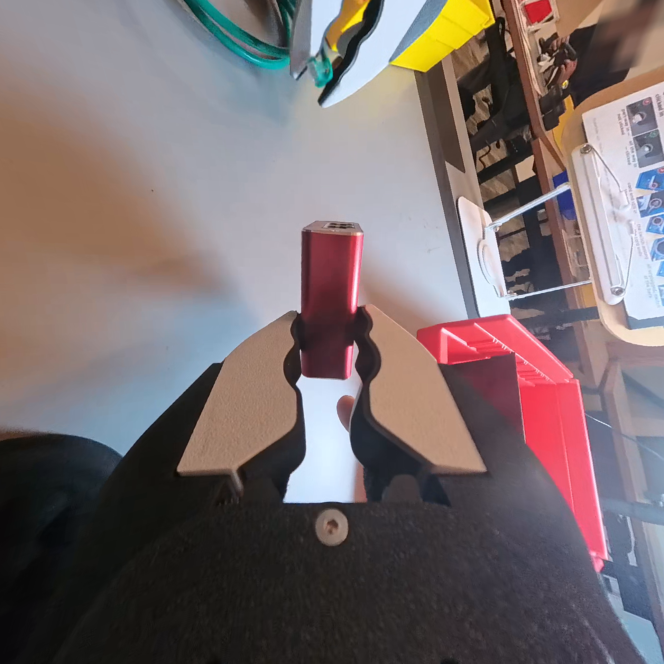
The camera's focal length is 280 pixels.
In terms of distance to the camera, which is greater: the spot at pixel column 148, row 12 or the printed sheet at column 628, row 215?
the printed sheet at column 628, row 215
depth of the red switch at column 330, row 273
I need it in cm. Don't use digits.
eleven centimetres
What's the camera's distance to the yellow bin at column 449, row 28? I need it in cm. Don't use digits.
thirty-six centimetres
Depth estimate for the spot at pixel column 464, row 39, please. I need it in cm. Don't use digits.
forty-one centimetres
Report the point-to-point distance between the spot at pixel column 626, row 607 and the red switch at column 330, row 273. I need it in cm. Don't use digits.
two hundred thirty-four centimetres
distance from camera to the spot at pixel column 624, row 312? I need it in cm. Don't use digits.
thirty-six centimetres
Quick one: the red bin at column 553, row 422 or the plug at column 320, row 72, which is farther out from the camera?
the red bin
